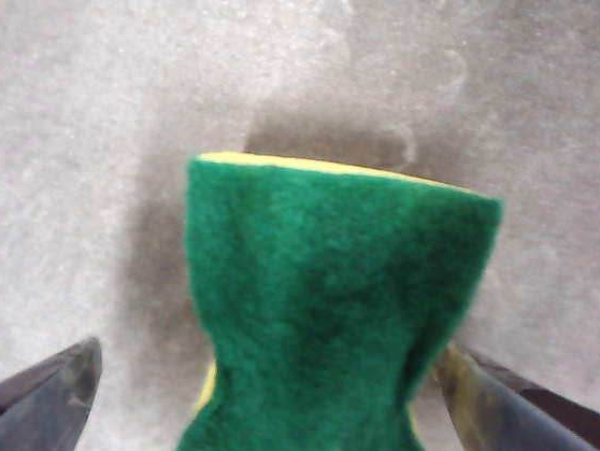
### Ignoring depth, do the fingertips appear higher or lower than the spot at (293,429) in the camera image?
Higher.

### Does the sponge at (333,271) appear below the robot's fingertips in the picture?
No.

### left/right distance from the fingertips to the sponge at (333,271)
0.013 metres to the right.

